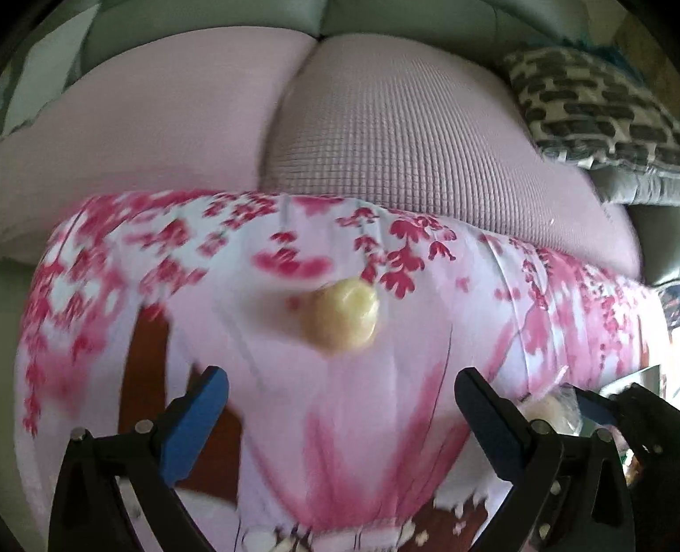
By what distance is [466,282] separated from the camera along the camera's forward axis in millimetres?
181

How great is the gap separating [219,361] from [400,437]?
11.3 centimetres

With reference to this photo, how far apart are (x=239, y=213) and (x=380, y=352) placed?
0.13 m

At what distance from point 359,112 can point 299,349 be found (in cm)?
24.6

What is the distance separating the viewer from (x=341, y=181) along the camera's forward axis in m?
0.23

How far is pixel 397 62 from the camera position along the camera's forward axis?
1.087ft

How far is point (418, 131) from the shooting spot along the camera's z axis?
0.808 feet

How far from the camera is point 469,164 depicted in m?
0.24

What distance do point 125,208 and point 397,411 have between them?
251 millimetres

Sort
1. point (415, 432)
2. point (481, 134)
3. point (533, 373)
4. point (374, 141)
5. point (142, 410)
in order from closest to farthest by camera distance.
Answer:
point (142, 410) < point (415, 432) < point (533, 373) < point (374, 141) < point (481, 134)

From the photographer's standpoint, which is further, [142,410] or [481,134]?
[481,134]

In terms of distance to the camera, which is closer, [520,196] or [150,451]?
[150,451]

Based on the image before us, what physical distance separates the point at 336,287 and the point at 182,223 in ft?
0.40

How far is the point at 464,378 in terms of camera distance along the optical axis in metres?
0.10

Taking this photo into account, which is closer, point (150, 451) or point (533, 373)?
point (150, 451)

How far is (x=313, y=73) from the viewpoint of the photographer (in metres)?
0.32

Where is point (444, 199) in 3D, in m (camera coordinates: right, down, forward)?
(0.093, -0.070, 0.225)

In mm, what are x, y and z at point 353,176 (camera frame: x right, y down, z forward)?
(12, -87, 227)

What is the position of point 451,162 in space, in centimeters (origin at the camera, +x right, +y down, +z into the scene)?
(11.1, -11.5, 23.8)

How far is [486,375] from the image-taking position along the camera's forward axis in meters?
0.16

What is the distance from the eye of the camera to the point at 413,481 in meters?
0.12

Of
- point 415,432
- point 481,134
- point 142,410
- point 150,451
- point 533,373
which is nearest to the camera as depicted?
point 150,451

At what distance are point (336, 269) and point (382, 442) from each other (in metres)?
0.11
